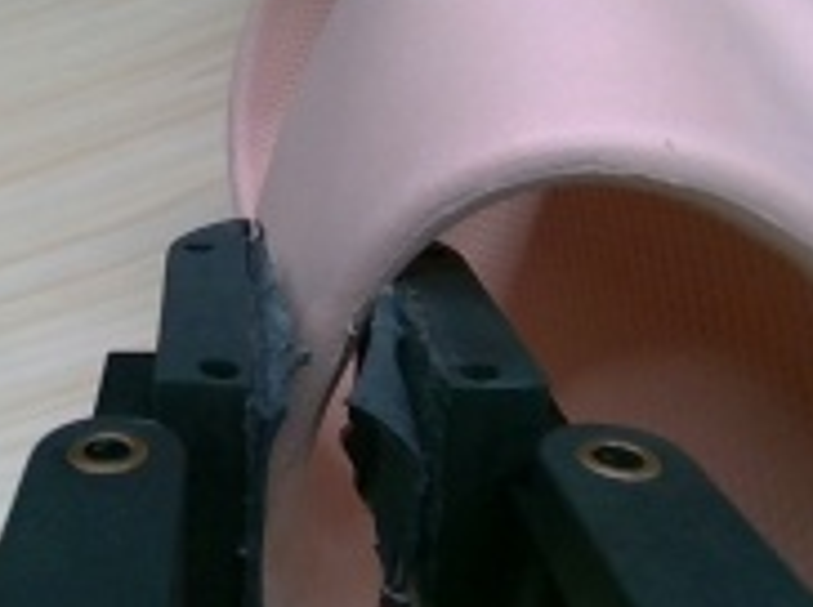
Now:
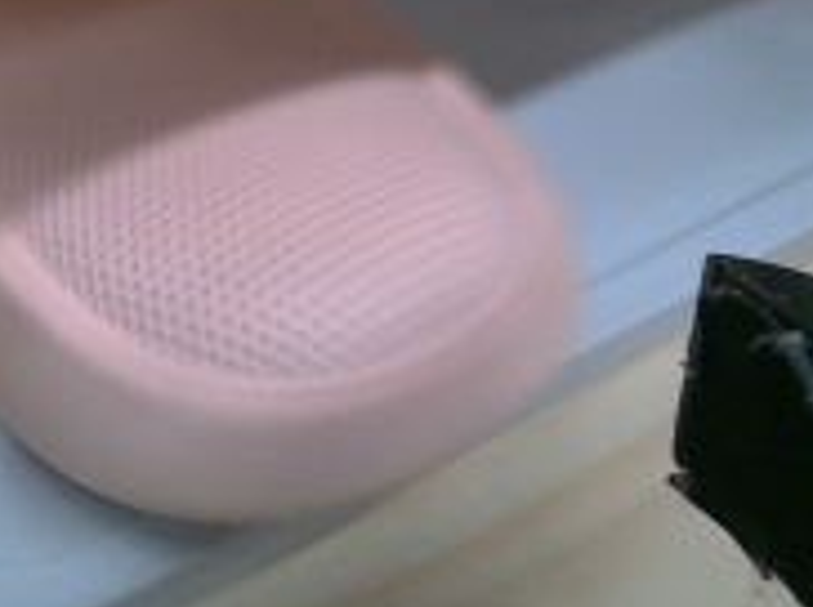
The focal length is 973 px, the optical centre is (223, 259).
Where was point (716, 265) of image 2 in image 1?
on the gripper
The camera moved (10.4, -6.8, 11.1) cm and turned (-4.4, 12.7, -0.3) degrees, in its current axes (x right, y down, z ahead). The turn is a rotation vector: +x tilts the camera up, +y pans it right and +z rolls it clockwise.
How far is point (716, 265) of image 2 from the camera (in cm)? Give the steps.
Match in image 1: it moves with the camera, so can't triangulate
Depth by eye ≈ 9.2 cm
